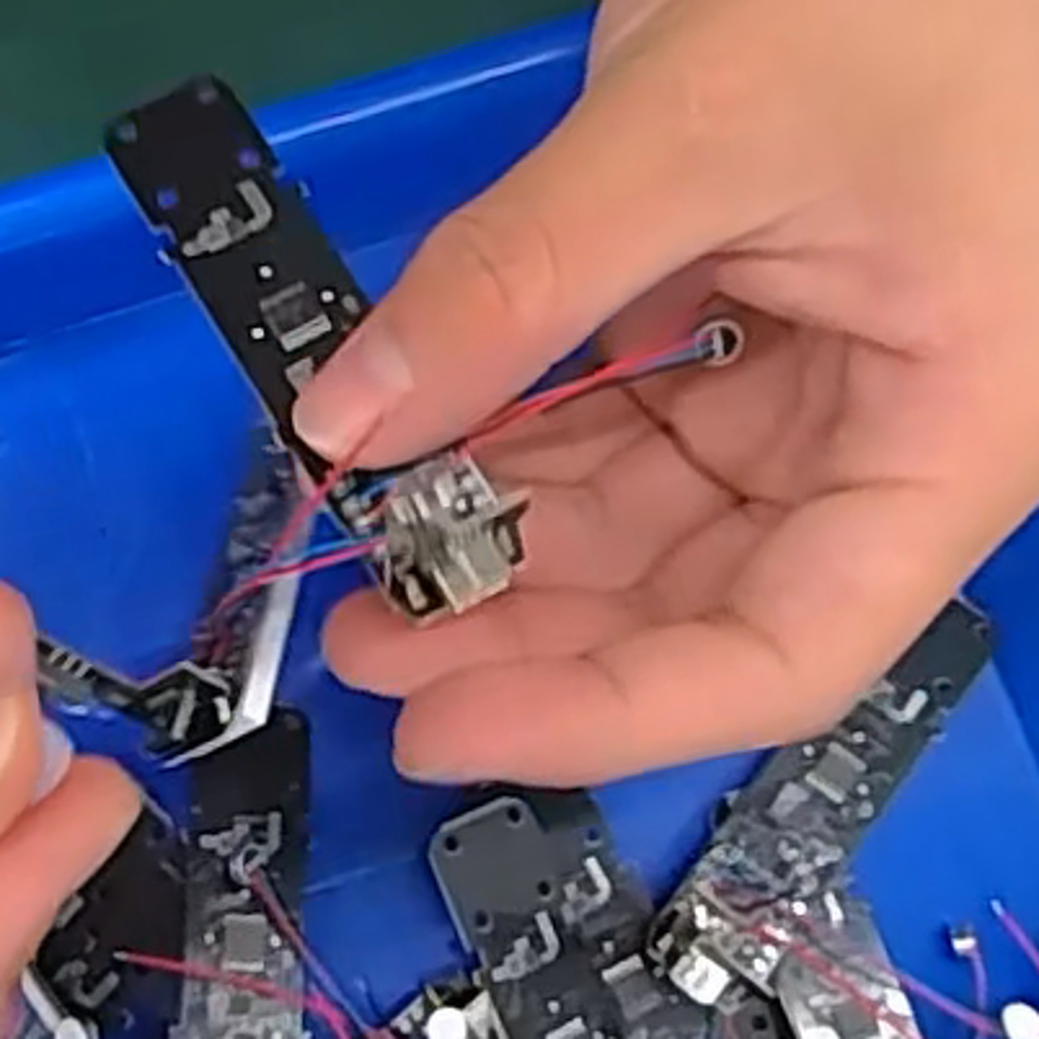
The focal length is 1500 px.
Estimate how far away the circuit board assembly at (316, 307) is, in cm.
18.5
